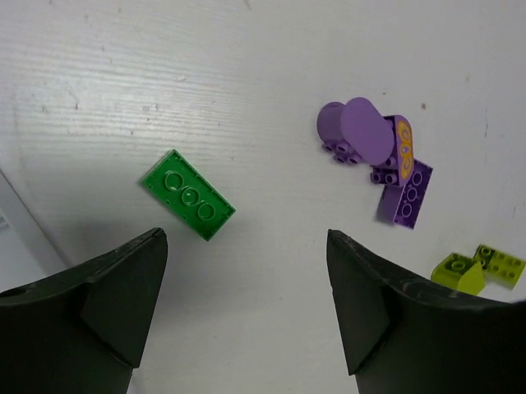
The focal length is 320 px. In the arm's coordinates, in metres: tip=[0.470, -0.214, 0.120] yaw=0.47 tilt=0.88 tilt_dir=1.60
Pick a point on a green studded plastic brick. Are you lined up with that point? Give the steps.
Green studded plastic brick: pixel (173, 180)
Going straight down, the gripper lands at: (191, 211)
Error right in the picture ≈ -0.013 m
Error up in the picture ≈ 0.021 m
Picture right, in the arm's axes = (cos(yaw), sin(yaw)) = (cos(0.47), sin(0.47)) = (0.892, 0.453)
Picture up, in the arm's axes = (-sin(yaw), cos(yaw)) = (-0.453, 0.892)
Move = error right × picture right + error up × picture up = -0.013 × (0.892, 0.453) + 0.021 × (-0.453, 0.892) = (-0.021, 0.013) m
Target = tip + move = (0.470, -0.214) + (-0.021, 0.013) = (0.449, -0.201) m
Length of the move = √((-0.021)² + 0.013²) = 0.025 m
Lined up (within 0.02 m)? 0.025 ≥ 0.02, so no
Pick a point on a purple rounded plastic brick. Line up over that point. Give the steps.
Purple rounded plastic brick: pixel (366, 130)
Going straight down, the gripper lands at: (191, 211)
Error right in the picture ≈ 0.135 m
Error up in the picture ≈ 0.059 m
Picture right, in the arm's axes = (cos(yaw), sin(yaw)) = (cos(0.47), sin(0.47)) = (0.892, 0.453)
Picture up, in the arm's axes = (-sin(yaw), cos(yaw)) = (-0.453, 0.892)
Move = error right × picture right + error up × picture up = 0.135 × (0.892, 0.453) + 0.059 × (-0.453, 0.892) = (0.094, 0.114) m
Target = tip + move = (0.470, -0.214) + (0.094, 0.114) = (0.564, -0.100) m
Length of the move = √(0.094² + 0.114²) = 0.148 m
Lined up already (within 0.02 m)? 0.148 ≥ 0.02, so no
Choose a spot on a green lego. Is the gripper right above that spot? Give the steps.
Green lego: pixel (459, 272)
Going straight down, the gripper lands at: (191, 211)
Error right in the picture ≈ 0.293 m
Error up in the picture ≈ -0.087 m
Picture right, in the arm's axes = (cos(yaw), sin(yaw)) = (cos(0.47), sin(0.47)) = (0.892, 0.453)
Picture up, in the arm's axes = (-sin(yaw), cos(yaw)) = (-0.453, 0.892)
Move = error right × picture right + error up × picture up = 0.293 × (0.892, 0.453) + (-0.087) × (-0.453, 0.892) = (0.301, 0.055) m
Target = tip + move = (0.470, -0.214) + (0.301, 0.055) = (0.771, -0.159) m
Length of the move = √(0.301² + 0.055²) = 0.306 m
Lined up (within 0.02 m)? 0.306 ≥ 0.02, so no
